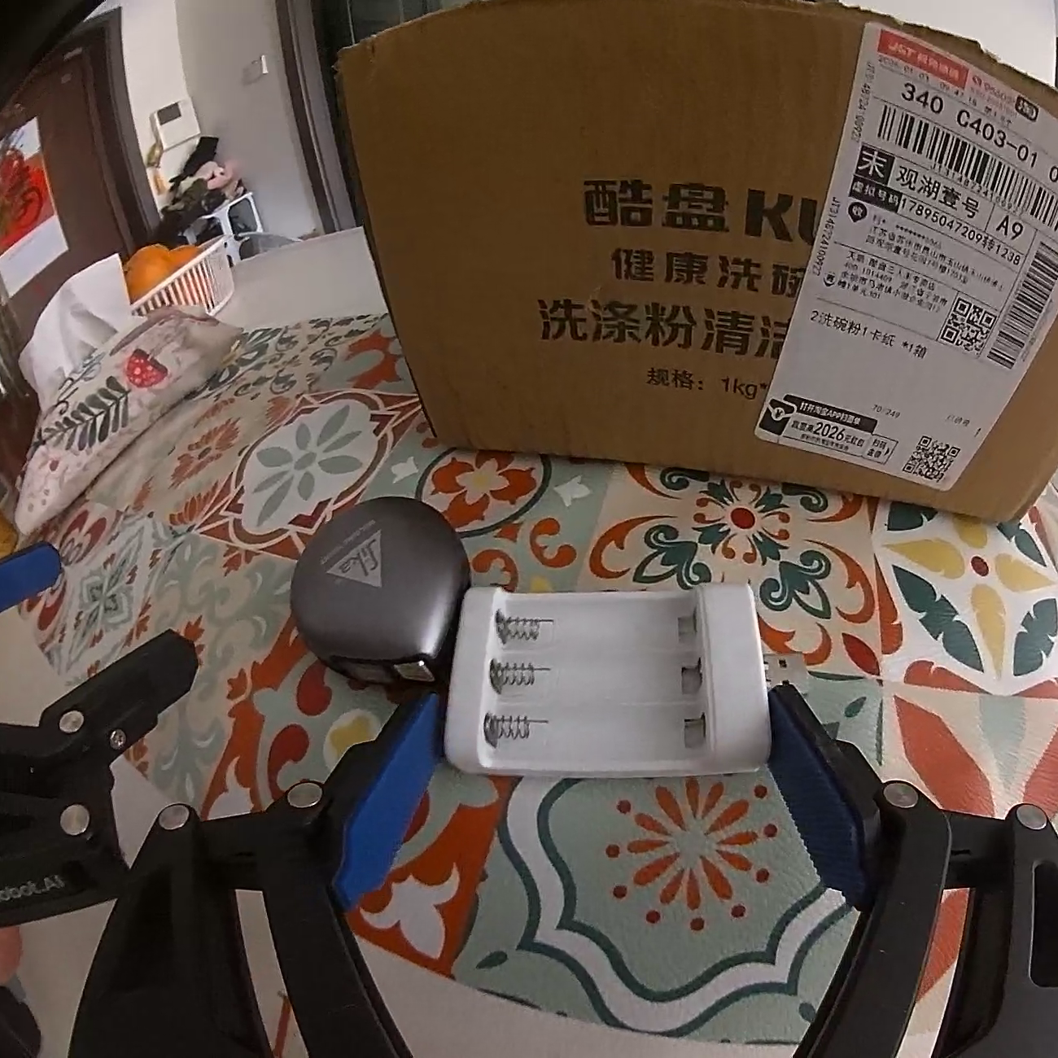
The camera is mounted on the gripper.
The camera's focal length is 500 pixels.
Question: real length of the white charger at <564, 681>?
(a) 0.154 m (b) 0.074 m
Answer: b

Question: For the log: distance between the cardboard box at <596, 189> and the white charger at <564, 681>?
(a) 0.057 m (b) 0.122 m (c) 0.260 m
Answer: b

Question: What's the range from the camera to the white charger at <564, 681>?
(a) 0.228 m (b) 0.427 m (c) 0.122 m
Answer: c

Question: I want to know how far the cardboard box at <596, 189> is from the camera.
(a) 0.299 m (b) 0.170 m (c) 0.097 m
Answer: c

